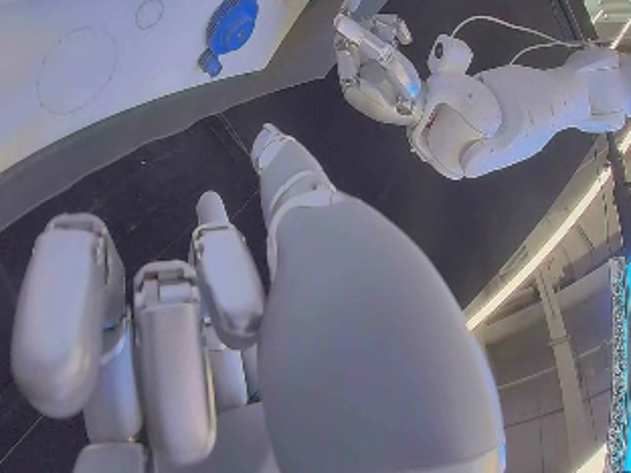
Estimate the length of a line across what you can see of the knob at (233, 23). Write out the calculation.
True size ≈ 6.4 cm
Edges: (207, 50), (256, 1)
Size in pixels = √((256 - 207)² + (50 - 1)²) = 69 px
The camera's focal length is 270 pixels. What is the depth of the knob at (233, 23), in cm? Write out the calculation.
Distance from the camera = focal length · true size / size in pixels = 270 · 6.4 / 69 = 25.0 cm
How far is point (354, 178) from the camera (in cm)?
105.9
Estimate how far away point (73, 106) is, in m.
0.164
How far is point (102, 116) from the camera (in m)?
0.203
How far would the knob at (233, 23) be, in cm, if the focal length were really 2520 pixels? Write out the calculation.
Distance from the camera = focal length · true size / size in pixels = 2520 · 6.4 / 69 = 233.7 cm
